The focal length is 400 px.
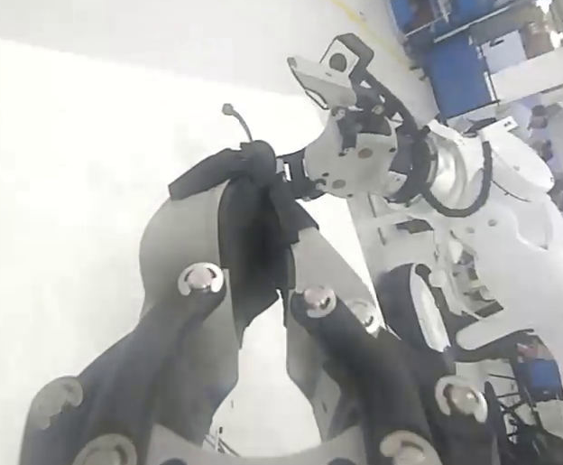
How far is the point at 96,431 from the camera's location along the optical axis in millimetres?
65

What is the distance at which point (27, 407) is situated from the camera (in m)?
0.283

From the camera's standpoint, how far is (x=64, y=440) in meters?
0.067

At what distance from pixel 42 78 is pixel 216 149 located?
0.230 m

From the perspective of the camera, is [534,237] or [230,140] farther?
[230,140]

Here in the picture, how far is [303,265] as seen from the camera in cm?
10.5

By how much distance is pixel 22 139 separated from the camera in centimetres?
31.3

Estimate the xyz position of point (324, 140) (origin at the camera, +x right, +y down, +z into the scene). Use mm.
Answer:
(35, -77, 326)

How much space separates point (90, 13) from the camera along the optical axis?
4.158 feet

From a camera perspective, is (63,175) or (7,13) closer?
(63,175)

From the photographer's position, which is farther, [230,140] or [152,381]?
[230,140]

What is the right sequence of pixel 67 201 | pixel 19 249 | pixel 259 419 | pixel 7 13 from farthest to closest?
pixel 7 13, pixel 259 419, pixel 67 201, pixel 19 249

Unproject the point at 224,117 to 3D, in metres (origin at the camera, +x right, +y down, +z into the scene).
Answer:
(-0.084, -0.168, 0.564)

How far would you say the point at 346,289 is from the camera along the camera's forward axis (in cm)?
9.9

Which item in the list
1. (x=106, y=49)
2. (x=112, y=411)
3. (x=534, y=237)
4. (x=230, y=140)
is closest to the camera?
(x=112, y=411)

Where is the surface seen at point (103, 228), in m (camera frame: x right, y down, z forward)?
(-0.163, -0.005, 0.361)

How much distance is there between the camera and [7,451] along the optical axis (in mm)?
270

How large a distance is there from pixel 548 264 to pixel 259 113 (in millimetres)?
454

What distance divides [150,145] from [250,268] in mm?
355

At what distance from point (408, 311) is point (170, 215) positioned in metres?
2.569

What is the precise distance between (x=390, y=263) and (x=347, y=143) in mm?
2993

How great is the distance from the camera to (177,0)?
5.481 ft

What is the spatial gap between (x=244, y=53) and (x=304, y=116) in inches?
58.21
